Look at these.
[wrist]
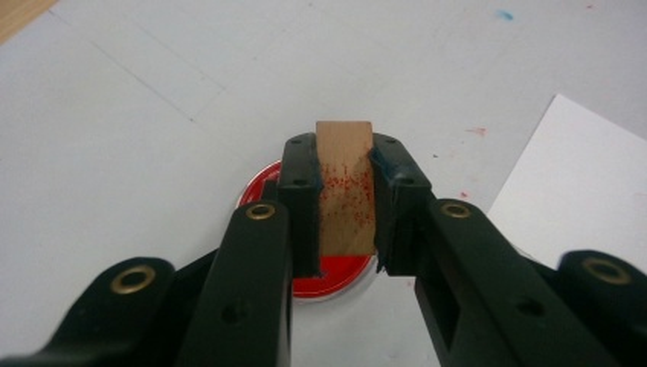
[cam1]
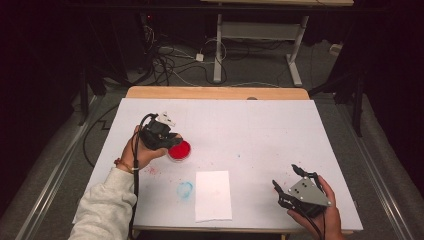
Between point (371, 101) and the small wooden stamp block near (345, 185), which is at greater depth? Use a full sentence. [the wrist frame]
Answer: Of point (371, 101) and the small wooden stamp block near (345, 185), the camera is farther from point (371, 101).
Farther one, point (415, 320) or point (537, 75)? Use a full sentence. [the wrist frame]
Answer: Of point (415, 320) and point (537, 75), the one with the larger depth is point (537, 75).
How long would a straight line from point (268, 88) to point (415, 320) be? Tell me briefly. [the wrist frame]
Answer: From point (268, 88) to point (415, 320) it is 16.4 cm.
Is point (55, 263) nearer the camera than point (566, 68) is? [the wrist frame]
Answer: yes
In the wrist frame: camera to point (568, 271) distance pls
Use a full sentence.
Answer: From where the picture was taken, point (568, 271) is about 6.3 cm away.
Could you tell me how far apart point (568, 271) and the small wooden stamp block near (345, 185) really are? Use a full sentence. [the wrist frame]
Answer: The distance of point (568, 271) from the small wooden stamp block near (345, 185) is about 5.8 cm.
